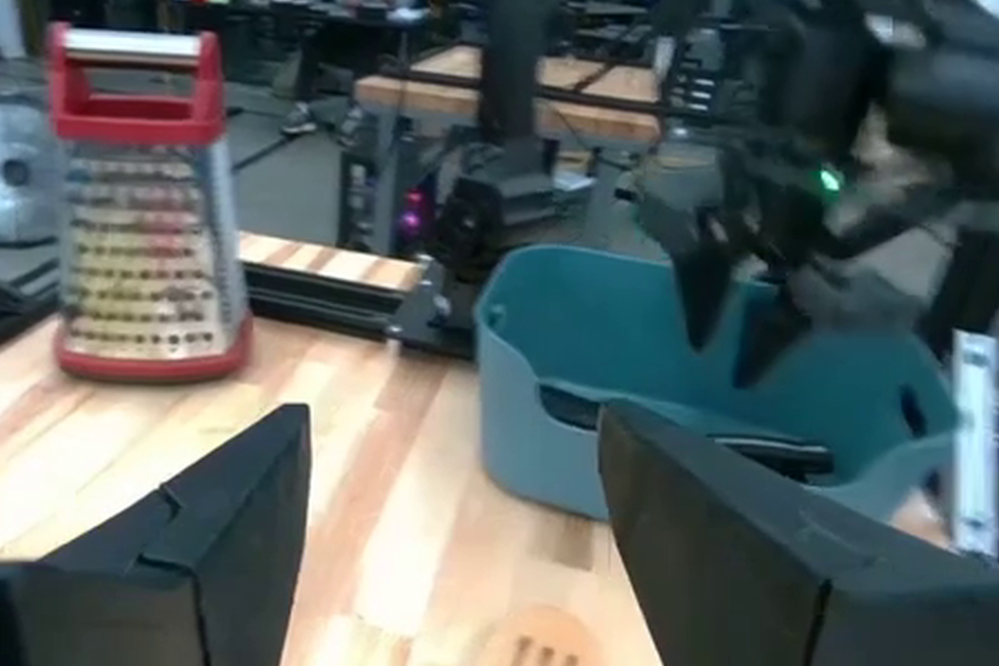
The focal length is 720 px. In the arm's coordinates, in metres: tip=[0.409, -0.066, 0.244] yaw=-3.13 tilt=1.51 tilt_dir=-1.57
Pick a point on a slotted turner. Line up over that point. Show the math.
Slotted turner: pixel (540, 662)
Spot straight below the gripper: below the picture
Offset right in the picture ≈ 0.087 m
Offset up in the picture ≈ 0.176 m
Picture right, in the arm's axes = (cos(yaw), sin(yaw)) = (cos(-3.13), sin(-3.13)) = (-1.000, -0.012)
Picture up, in the arm's axes = (-sin(yaw), cos(yaw)) = (0.012, -1.000)
Move = offset right · picture right + offset up · picture up = 0.087 · (-1.000, -0.012) + 0.176 · (0.012, -1.000) = (-0.085, -0.177) m
Target = tip + move = (0.409, -0.066) + (-0.085, -0.177) = (0.324, -0.243) m
Length of the move = √((-0.085)² + (-0.177)²) = 0.196 m
Lined up to begin with (within 0.02 m)? 0.196 ≥ 0.02, so no
